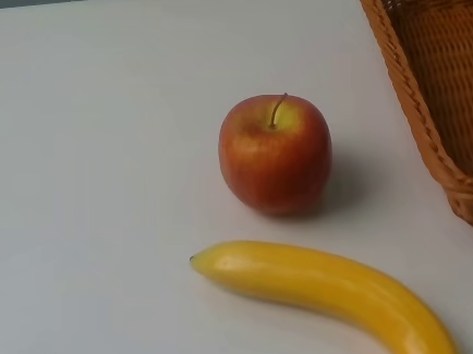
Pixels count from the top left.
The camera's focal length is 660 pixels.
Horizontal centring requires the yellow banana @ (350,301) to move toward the left.
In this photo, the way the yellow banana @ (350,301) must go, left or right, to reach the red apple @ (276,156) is left.
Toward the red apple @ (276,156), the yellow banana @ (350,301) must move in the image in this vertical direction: up.
